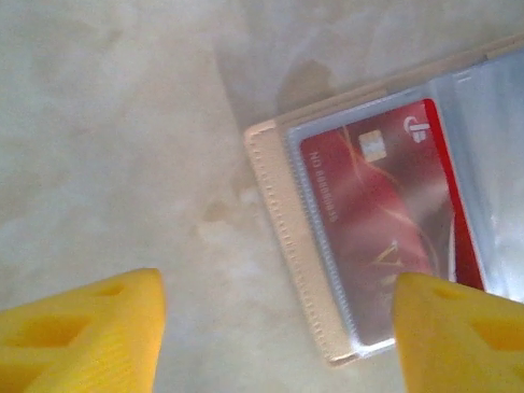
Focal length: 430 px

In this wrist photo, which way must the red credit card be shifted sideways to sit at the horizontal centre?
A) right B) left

B

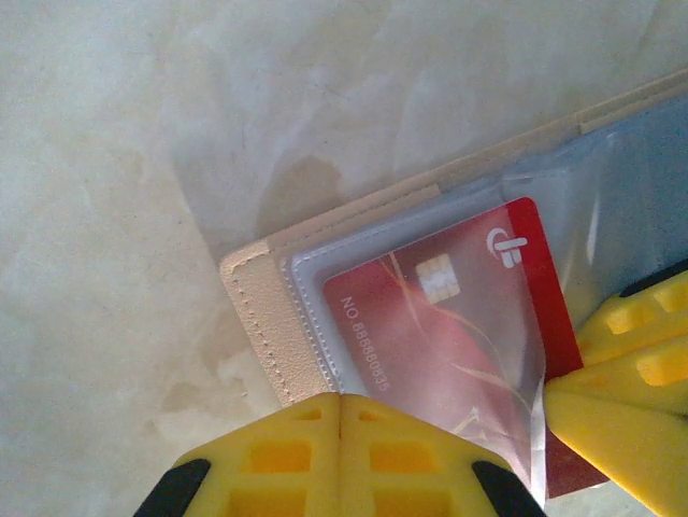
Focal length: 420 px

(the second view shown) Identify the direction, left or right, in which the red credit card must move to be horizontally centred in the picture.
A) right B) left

B

